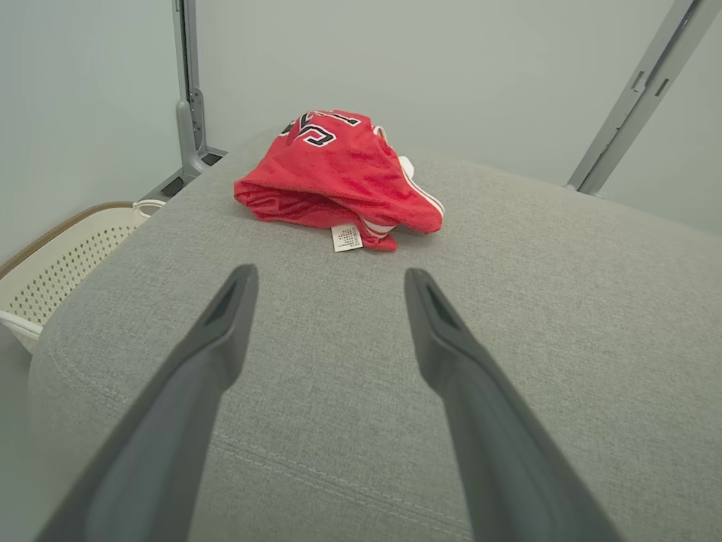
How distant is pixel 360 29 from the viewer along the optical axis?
2.622 ft

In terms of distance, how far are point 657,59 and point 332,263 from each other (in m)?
0.85

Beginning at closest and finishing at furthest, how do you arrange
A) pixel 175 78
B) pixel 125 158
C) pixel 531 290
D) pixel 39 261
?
pixel 531 290 < pixel 39 261 < pixel 125 158 < pixel 175 78

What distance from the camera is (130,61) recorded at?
62.7 centimetres

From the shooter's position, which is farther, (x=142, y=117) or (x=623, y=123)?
(x=623, y=123)

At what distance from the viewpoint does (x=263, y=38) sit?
83.3 cm

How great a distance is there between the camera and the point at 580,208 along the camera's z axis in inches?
19.91

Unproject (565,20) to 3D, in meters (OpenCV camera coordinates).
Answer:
(0.405, -0.495, 0.735)

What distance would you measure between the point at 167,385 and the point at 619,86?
39.61 inches

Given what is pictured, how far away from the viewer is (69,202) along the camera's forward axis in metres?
0.58

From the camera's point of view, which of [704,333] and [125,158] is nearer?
[704,333]

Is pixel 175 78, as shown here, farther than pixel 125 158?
Yes

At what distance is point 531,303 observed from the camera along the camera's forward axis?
341 millimetres

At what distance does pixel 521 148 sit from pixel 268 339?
2.770 ft

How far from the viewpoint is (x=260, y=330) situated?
27.1 centimetres

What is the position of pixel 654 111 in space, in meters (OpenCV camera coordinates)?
(0.616, -0.336, 0.803)

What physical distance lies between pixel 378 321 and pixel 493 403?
0.23m

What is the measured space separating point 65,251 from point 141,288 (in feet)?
1.46

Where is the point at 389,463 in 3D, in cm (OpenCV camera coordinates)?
(1.8, 12.3, 24.0)

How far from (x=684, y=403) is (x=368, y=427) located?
248mm

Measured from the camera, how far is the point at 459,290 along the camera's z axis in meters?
0.33

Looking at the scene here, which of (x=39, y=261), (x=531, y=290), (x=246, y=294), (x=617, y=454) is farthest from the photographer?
(x=39, y=261)

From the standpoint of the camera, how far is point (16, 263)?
493 millimetres
